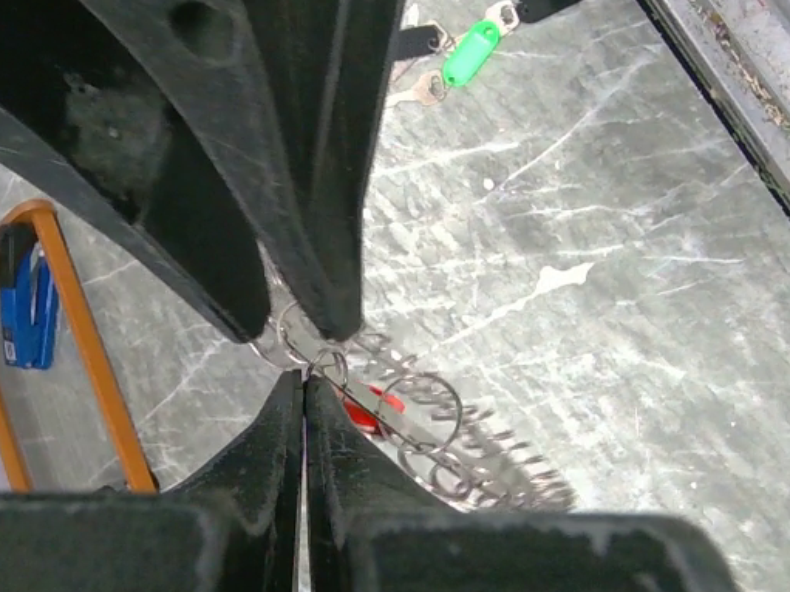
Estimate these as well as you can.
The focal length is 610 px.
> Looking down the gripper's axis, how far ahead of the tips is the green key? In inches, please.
13.3 in
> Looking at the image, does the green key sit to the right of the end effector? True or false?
true
